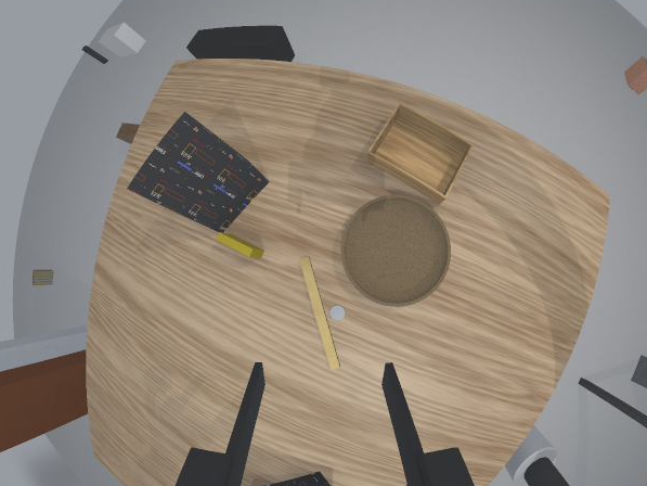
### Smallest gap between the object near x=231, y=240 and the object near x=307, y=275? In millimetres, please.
Around 50mm

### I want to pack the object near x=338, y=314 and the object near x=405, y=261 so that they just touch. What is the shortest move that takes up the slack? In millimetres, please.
Around 33mm

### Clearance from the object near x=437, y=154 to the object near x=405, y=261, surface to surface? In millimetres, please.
Around 14mm

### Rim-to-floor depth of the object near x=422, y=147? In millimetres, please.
Around 30mm

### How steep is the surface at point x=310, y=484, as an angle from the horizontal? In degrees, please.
Around 90 deg

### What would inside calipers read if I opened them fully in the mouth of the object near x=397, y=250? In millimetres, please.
Around 124mm

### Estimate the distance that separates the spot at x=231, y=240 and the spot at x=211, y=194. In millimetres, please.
Around 62mm

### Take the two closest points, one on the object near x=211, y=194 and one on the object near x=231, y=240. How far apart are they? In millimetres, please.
Around 14mm

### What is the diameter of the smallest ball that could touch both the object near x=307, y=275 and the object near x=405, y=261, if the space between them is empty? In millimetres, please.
Around 41mm

